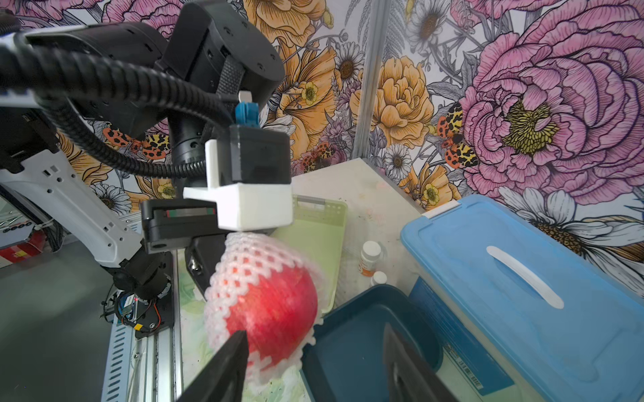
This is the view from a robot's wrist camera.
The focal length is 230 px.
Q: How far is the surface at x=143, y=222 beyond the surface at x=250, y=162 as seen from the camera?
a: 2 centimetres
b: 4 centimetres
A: b
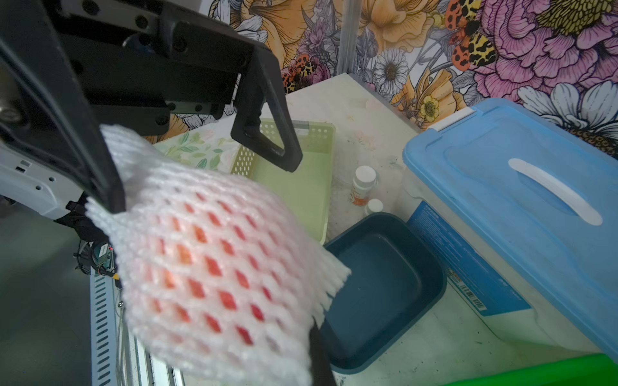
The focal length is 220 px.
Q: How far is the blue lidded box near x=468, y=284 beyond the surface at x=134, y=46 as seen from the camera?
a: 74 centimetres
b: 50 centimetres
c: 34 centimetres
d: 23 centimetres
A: d
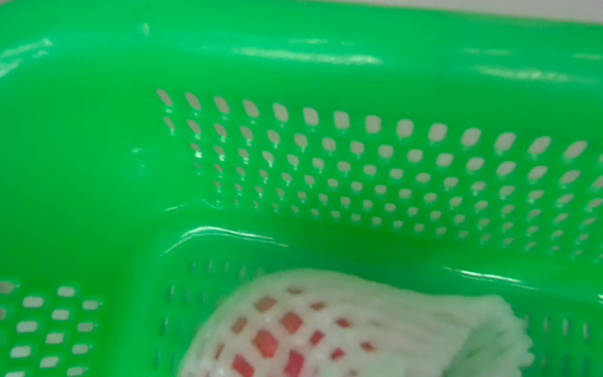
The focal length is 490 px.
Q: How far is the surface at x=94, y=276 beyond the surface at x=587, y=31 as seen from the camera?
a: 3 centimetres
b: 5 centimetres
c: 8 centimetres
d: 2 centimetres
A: c
